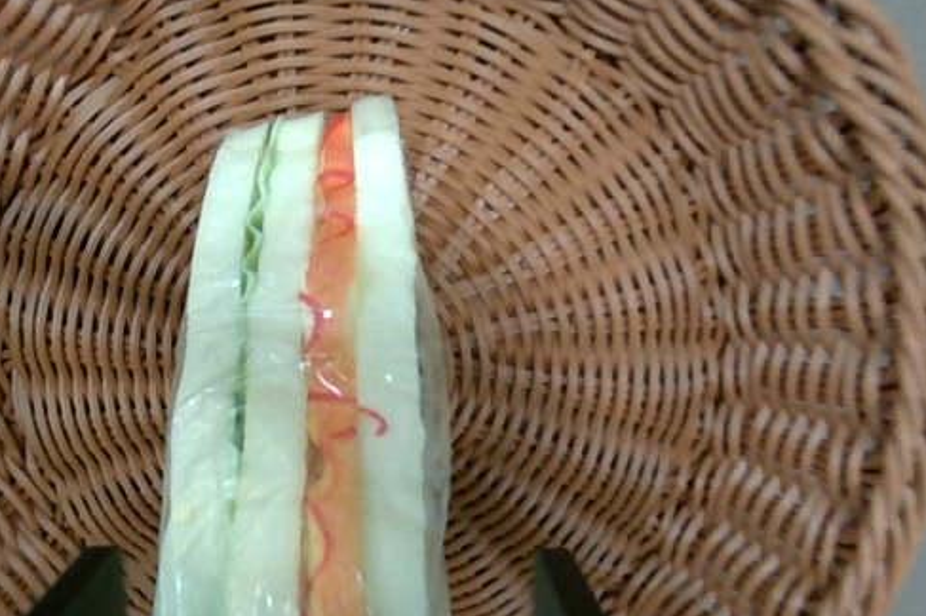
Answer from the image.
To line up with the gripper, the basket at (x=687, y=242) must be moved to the left in this image.
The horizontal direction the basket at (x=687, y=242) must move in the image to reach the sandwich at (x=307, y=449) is left.
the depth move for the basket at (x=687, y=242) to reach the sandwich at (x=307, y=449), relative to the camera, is closer
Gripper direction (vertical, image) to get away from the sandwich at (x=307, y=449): down.
